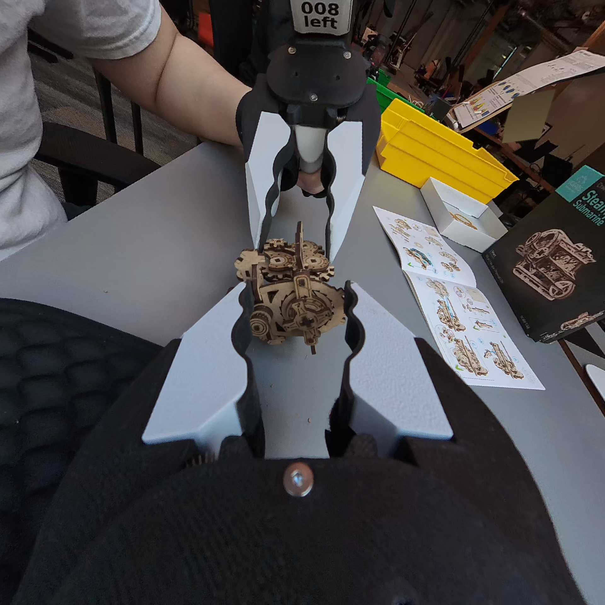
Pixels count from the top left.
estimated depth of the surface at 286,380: 7in
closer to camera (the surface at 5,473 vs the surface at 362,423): the surface at 362,423
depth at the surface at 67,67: 68in
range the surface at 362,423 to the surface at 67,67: 111in
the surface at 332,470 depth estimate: 2in
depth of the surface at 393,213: 17in
